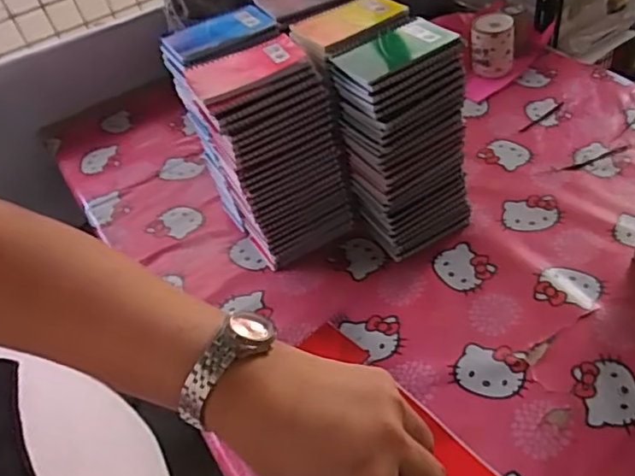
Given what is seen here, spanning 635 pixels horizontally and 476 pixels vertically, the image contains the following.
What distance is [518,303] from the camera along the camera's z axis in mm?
723

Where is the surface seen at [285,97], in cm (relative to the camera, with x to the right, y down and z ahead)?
(-3.3, -16.2, 68.7)

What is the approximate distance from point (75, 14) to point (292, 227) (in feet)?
2.216

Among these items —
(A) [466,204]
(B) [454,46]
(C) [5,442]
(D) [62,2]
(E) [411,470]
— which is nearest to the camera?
(C) [5,442]

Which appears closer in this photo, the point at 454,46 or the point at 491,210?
the point at 454,46

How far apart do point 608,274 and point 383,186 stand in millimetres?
318

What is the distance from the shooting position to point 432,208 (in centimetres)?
78.6

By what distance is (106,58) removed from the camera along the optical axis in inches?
49.90

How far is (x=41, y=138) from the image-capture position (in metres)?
1.225

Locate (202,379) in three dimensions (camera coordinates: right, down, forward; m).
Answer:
(-0.055, 0.071, 0.298)

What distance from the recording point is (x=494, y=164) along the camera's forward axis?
36.46 inches

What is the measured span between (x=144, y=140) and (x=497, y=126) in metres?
0.649

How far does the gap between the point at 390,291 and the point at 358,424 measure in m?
0.509

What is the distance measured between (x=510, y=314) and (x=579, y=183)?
281 millimetres

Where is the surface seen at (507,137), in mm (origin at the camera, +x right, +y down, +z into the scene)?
(326, -172, 959)

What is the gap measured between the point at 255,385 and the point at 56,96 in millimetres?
1158

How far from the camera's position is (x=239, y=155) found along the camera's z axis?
2.298 feet

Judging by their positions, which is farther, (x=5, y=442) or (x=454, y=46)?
(x=454, y=46)

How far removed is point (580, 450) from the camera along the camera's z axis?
578 mm

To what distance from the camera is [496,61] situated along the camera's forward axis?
3.536 ft

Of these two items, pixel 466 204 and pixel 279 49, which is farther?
pixel 466 204

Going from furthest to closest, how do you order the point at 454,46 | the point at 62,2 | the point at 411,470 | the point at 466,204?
the point at 62,2 > the point at 466,204 > the point at 454,46 > the point at 411,470

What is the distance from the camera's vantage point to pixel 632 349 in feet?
2.114
